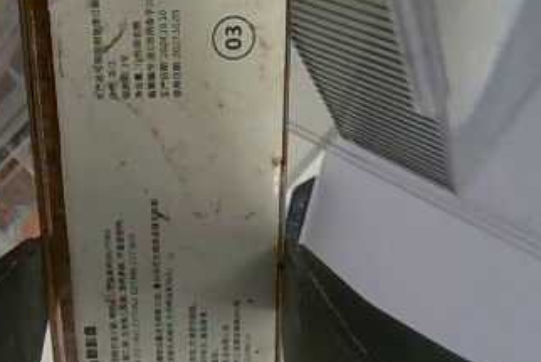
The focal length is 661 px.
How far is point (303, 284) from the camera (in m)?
0.115
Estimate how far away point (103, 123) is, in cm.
12.8
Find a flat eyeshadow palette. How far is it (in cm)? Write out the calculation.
Pixel: (160, 174)
Opposite edges: (37, 186), (284, 180)
Apparent span = sqrt((284 - 37)^2 + (186 - 180)^2) = 247 px
True span: about 5.0 cm
Depth = focal length * true span / apparent span = 661 * 5.0 / 247 = 13.4 cm
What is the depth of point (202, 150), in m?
0.131
